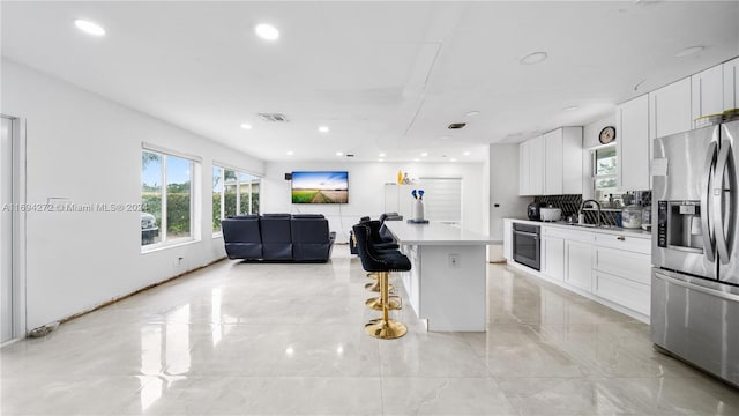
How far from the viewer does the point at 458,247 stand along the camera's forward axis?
9.23 feet

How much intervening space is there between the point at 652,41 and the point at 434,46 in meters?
1.61

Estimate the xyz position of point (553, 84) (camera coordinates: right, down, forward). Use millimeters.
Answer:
(1895, -1265, 3076)

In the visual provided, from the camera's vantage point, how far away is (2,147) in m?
2.58

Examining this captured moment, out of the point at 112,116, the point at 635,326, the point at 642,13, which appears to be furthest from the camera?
the point at 112,116

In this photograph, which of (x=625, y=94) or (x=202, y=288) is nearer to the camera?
(x=625, y=94)

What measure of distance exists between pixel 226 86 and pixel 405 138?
3272mm

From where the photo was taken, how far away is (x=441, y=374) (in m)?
2.09

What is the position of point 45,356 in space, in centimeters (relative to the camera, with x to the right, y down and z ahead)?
(-253, 116, 234)

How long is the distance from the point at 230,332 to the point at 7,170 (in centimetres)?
240

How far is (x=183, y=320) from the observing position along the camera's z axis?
9.97ft

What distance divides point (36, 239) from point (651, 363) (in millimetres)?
5318

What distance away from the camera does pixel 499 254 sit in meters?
6.13

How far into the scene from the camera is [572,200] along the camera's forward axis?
504cm

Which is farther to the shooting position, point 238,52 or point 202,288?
point 202,288

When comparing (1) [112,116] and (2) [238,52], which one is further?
(1) [112,116]

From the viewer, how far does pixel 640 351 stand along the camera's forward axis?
2.44m

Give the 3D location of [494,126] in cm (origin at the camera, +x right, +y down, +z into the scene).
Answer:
(198, -128, 471)

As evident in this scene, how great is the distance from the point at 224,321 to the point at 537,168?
5.41 m

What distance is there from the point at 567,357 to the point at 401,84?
2828 millimetres

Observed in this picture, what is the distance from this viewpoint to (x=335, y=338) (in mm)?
2658

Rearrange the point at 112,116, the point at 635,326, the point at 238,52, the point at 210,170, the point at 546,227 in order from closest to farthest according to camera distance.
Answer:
the point at 238,52 < the point at 635,326 < the point at 112,116 < the point at 546,227 < the point at 210,170

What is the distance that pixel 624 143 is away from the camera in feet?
11.6
